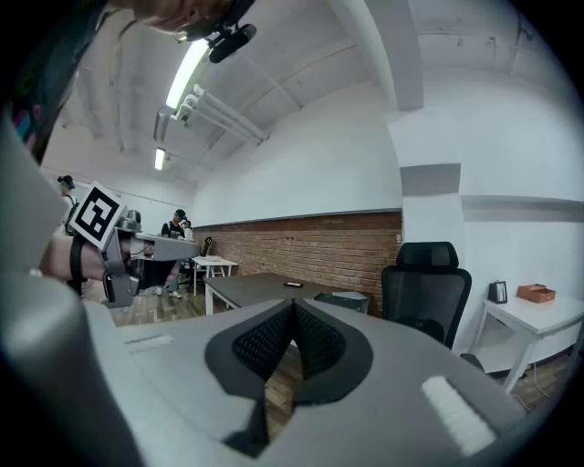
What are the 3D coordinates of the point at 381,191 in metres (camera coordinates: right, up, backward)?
(0.659, 0.291, -0.907)

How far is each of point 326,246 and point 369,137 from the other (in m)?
1.082

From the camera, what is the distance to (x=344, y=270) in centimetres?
113.1

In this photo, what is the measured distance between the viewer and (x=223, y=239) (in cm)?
264.8

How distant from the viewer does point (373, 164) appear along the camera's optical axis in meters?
0.958

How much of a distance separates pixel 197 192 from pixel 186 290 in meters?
3.628

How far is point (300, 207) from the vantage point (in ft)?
4.483

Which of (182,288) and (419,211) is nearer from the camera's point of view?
(419,211)

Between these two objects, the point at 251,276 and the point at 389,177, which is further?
the point at 251,276

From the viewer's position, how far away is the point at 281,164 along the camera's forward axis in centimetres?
166.1

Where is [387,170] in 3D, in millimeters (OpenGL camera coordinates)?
(719, 467, -887)

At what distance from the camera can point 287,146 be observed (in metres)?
1.649

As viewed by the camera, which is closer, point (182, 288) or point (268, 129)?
point (268, 129)

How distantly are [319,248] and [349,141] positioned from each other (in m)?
1.065

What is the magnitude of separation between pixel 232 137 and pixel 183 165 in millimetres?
2338

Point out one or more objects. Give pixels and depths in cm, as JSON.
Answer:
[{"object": "box", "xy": [343, 298], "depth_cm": 69.1}]

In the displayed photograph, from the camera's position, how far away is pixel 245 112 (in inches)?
70.72

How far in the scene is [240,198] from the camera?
2161 millimetres
